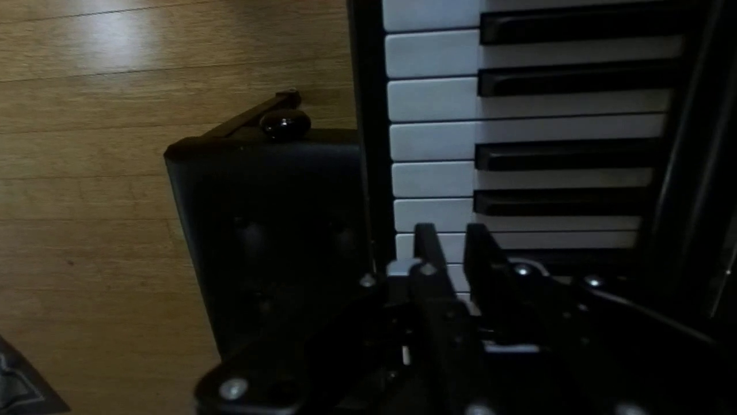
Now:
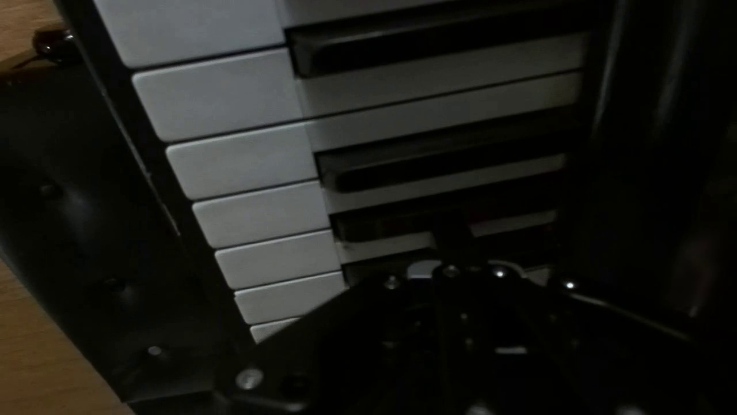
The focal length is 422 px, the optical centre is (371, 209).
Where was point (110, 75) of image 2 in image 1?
[380, 198]
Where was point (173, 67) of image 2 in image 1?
[413, 201]
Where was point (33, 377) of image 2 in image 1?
[143, 361]
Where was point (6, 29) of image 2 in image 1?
[211, 91]
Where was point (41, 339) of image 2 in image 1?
[160, 330]
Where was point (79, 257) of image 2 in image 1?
[242, 272]
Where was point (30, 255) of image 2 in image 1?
[211, 263]
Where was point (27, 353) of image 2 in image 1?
[146, 338]
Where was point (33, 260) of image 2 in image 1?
[211, 268]
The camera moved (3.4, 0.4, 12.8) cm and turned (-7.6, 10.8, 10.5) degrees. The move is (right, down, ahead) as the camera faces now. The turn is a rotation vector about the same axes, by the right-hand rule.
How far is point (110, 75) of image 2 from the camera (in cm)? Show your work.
Same point in image 1: (380, 198)
Lens distortion: small
Without the rotation = (380, 198) rotated by (7.6, -10.8, -10.5) degrees = (292, 147)
Shift in x = 292 − 110 = 182 px
Pixels from centre = 292 − 371 = -79 px
Depth = (focal length × move right − pixels from centre × move ahead) / shift = (422 × 3.4 − (-79) × 12.8) / 182 = (1434.8 − (-1011.2)) / 182 = 2446 / 182 = 13.4 cm
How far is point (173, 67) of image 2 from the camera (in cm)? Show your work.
Same point in image 1: (413, 201)
Lens distortion: small
Without the rotation = (413, 201) rotated by (7.6, -10.8, -10.5) degrees = (326, 144)
Shift in x = 326 − 173 = 153 px
Pixels from centre = 326 − 371 = -45 px
Depth = (focal length × move right − pixels from centre × move ahead) / shift = (422 × 3.4 − (-45) × 12.8) / 153 = (1434.8 − (-576)) / 153 = 2010.8 / 153 = 13.1 cm
